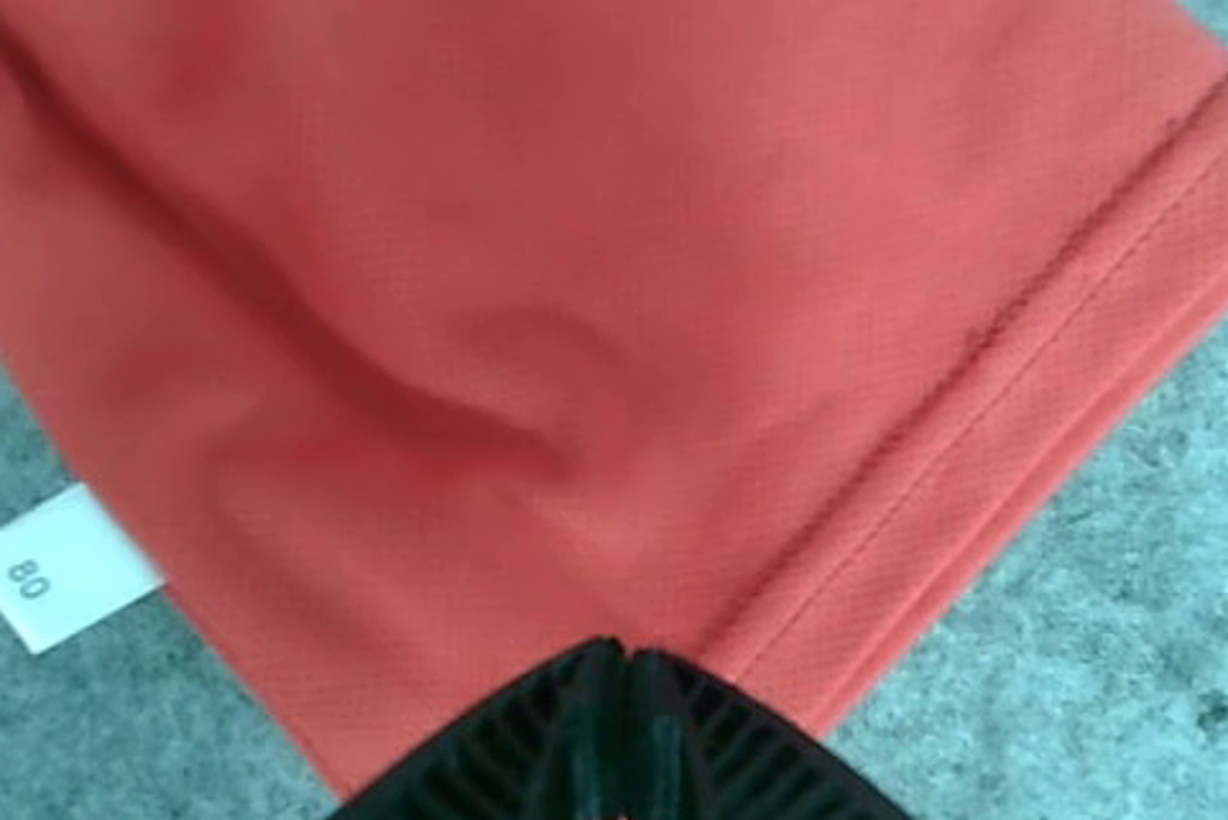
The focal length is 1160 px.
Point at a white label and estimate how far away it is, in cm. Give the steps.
Pixel: (57, 568)
Edges: (27, 514), (92, 624)
Size in pixels = √((92 − 27)² + (624 − 514)²) = 128 px
True size ≈ 1.8 cm
Depth = focal length × true size / size in pixels = 1160 × 1.8 / 128 = 16.3 cm
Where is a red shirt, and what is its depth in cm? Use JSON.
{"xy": [578, 187], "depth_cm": 16.0}
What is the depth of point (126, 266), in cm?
15.3
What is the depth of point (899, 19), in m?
0.164
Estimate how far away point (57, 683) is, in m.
0.164
